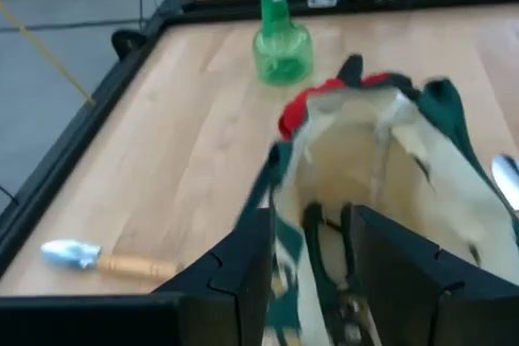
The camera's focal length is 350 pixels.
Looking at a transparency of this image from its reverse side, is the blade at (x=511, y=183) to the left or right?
left
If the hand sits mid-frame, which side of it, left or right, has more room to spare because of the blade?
left
